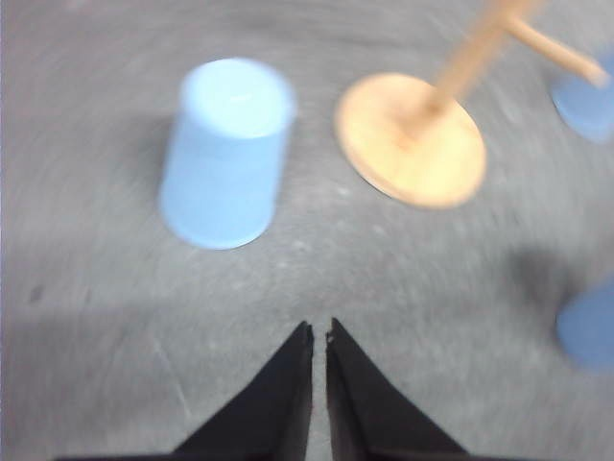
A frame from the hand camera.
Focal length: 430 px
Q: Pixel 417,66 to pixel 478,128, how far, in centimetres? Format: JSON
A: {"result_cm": 9.6}
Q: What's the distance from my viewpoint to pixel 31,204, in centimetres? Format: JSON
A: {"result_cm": 29.5}
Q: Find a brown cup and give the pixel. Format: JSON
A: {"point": null}
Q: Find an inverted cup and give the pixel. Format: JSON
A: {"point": [225, 153]}
